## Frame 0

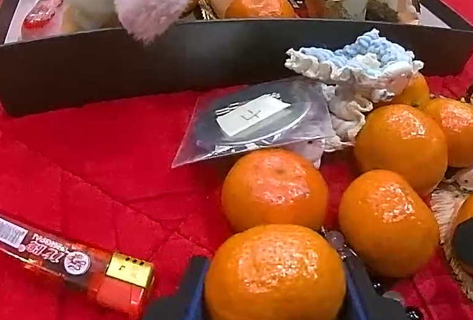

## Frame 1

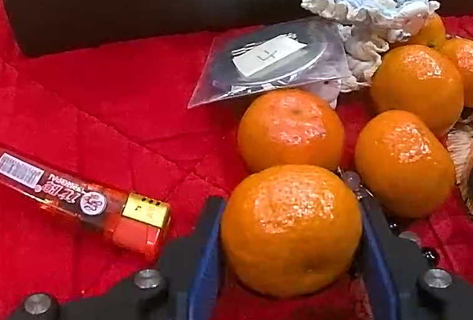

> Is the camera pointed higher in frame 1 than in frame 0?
no
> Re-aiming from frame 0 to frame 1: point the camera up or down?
down
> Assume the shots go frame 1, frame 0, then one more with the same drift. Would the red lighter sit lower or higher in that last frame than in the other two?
lower
